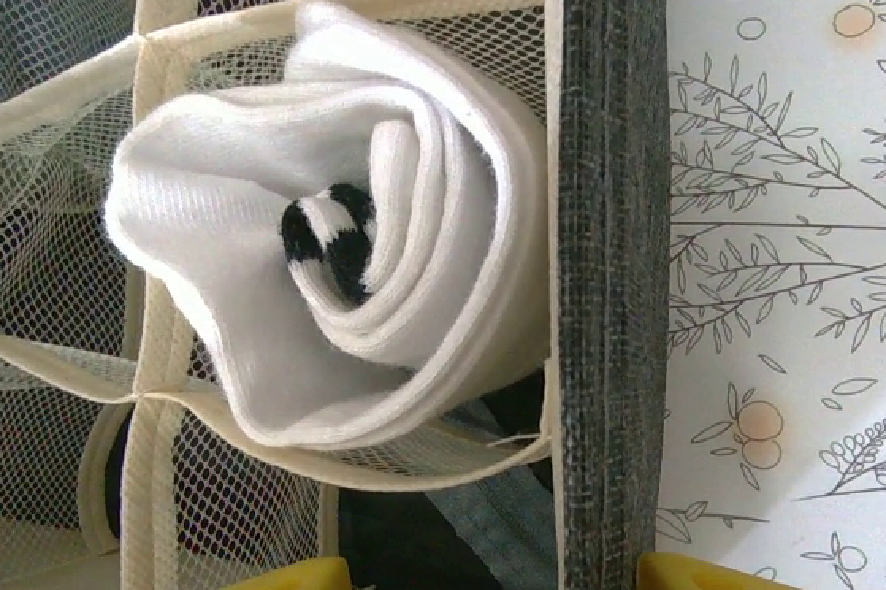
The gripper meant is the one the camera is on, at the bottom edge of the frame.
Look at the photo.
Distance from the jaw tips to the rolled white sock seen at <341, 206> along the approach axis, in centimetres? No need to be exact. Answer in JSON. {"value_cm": 2}
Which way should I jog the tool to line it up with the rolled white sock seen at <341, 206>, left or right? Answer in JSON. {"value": "left"}
